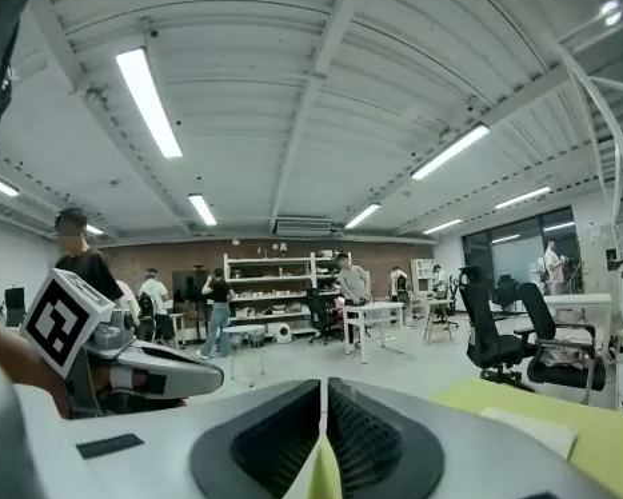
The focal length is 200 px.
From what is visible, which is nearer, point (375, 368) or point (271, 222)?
point (375, 368)

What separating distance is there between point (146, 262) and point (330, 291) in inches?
169.87

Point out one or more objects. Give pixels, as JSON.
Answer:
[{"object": "bag", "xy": [535, 430]}]

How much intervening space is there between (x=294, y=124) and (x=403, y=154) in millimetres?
1637

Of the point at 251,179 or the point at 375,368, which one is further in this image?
the point at 251,179

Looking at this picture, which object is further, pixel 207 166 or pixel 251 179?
pixel 251 179

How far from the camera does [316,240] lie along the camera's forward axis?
5122mm

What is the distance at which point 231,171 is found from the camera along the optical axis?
288.4 cm

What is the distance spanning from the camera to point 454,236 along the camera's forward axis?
484.1 cm

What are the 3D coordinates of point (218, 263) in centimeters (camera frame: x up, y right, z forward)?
(-27.2, -207.8, 429.4)

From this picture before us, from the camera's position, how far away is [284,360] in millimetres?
2769

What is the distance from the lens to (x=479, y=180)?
310.5cm

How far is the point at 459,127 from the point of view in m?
2.014

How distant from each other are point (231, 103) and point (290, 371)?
3.150 metres

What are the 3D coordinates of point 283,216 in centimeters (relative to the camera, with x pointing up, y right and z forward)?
(75.3, -64.0, 463.4)

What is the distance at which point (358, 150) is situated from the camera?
265.5 centimetres

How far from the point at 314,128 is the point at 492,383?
267.9cm

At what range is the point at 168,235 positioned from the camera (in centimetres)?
412.2
